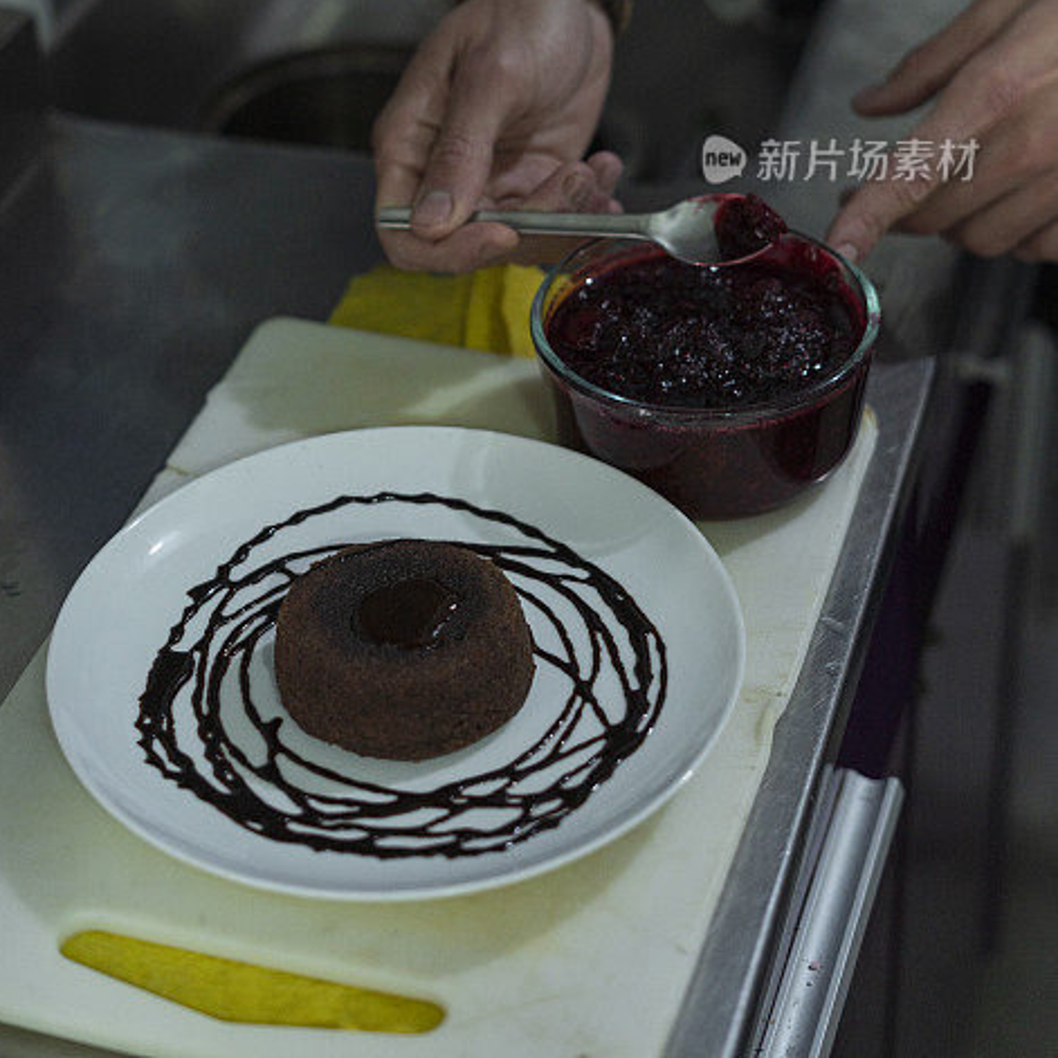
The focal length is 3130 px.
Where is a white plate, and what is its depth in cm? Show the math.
Location: (378, 508)
Edge pixels: (48, 690), (735, 630)
Size in pixels = √((735 − 48)² + (690 − 630)²) = 690 px
Physical size ≈ 27.7 cm
Distance from the camera = focal length × physical size ÷ size in pixels = 3130 × 27.7 ÷ 690 = 125.7 cm
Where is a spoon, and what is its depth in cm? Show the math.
Location: (650, 225)
Edge pixels: (376, 216), (771, 243)
Size in pixels = √((771 − 376)² + (243 − 216)²) = 396 px
Physical size ≈ 17.5 cm
Distance from the camera = focal length × physical size ÷ size in pixels = 3130 × 17.5 ÷ 396 = 138.3 cm
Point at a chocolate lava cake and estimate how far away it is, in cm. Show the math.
Location: (403, 650)
Edge pixels: (275, 652), (531, 645)
Size in pixels = √((531 − 275)² + (652 − 645)²) = 256 px
Physical size ≈ 9.9 cm
Distance from the camera = focal length × physical size ÷ size in pixels = 3130 × 9.9 ÷ 256 = 121.0 cm
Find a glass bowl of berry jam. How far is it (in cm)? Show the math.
Location: (708, 365)
Edge pixels: (537, 347), (865, 382)
Size in pixels = √((865 − 537)² + (382 − 347)²) = 330 px
Physical size ≈ 13.9 cm
Distance from the camera = focal length × physical size ÷ size in pixels = 3130 × 13.9 ÷ 330 = 131.8 cm
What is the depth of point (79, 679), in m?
1.228
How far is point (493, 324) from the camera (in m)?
1.463
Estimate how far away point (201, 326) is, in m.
1.505
